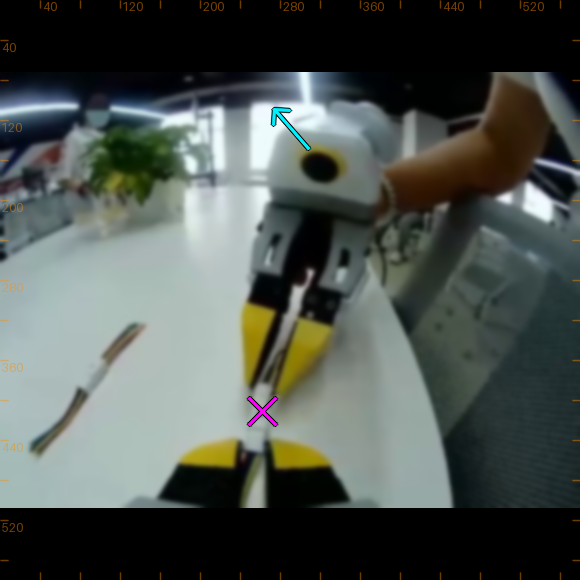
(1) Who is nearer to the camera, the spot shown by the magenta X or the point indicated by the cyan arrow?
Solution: spot shown by the magenta X
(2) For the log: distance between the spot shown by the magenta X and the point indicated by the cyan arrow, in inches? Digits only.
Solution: 214.6
